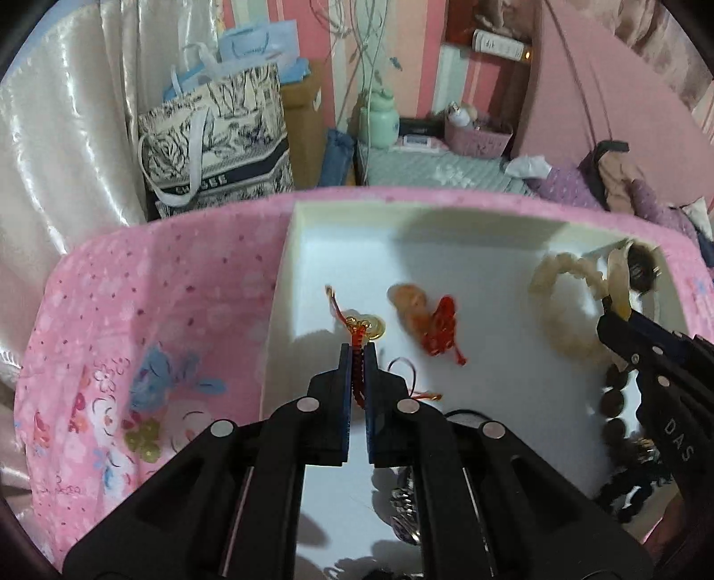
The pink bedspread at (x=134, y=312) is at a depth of 14 centimetres.
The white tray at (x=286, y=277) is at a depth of 13 centimetres.
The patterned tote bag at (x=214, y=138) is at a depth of 32 centimetres.
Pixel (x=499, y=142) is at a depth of 64 centimetres.
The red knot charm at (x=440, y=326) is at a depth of 13 centimetres.
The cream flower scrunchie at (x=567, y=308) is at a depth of 15 centimetres.
